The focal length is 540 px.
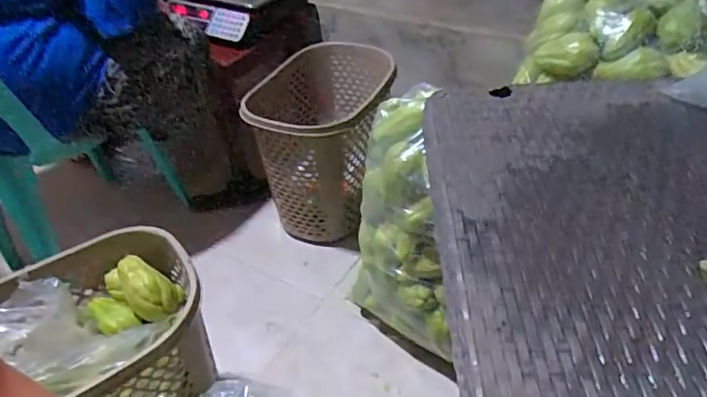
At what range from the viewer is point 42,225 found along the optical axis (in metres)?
1.214

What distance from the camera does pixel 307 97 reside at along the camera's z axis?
5.006 ft

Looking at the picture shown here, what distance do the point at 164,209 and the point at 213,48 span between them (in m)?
0.462

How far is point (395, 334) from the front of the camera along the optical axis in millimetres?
1235

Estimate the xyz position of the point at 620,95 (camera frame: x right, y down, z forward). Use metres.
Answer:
(0.327, -0.126, 0.658)

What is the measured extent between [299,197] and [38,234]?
0.598 m

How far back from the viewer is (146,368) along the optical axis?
77.9cm

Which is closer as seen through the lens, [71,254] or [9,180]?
[71,254]

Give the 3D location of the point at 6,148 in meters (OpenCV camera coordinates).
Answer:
(-0.721, -0.104, 1.116)

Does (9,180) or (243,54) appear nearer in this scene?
(9,180)

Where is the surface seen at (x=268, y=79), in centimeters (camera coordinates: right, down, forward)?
(-23.0, -32.3, 146.0)

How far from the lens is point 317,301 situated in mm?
1295

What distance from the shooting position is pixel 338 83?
1491mm

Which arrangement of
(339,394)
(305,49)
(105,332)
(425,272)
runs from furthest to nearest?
1. (305,49)
2. (339,394)
3. (425,272)
4. (105,332)

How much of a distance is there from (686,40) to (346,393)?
94.9 cm

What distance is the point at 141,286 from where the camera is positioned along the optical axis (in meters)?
0.890

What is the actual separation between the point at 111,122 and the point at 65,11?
0.844 ft

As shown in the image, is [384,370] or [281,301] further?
[281,301]

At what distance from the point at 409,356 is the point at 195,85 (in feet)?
2.546

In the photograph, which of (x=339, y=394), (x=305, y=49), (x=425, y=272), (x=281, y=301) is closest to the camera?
(x=425, y=272)

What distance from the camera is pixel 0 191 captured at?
3.801 feet

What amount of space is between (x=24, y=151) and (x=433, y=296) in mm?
890

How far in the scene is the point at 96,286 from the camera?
97.4 centimetres
